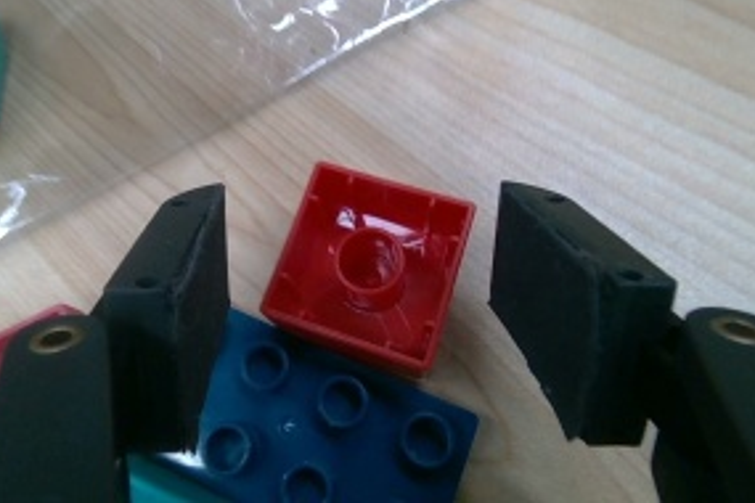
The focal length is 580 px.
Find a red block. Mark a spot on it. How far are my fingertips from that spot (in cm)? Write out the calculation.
Where the fingertips would meet: pixel (359, 219), depth ≈ 11.2 cm
Red block: pixel (364, 279), depth ≈ 11.0 cm
Forward = object depth - fingertip depth = 11.0 - 11.2 = -0.2 cm
Right of the fingertips ≈ 0.1 cm
Down from the fingertips ≈ 1.1 cm
Distance = √(forward² + right² + down²) = √((-0.2)² + 0.1² + 1.1²) = 1.1 cm
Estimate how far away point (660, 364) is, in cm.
6.5
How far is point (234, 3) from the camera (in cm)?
16.1
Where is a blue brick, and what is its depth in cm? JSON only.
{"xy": [324, 430], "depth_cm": 10.6}
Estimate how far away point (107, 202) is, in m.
0.142
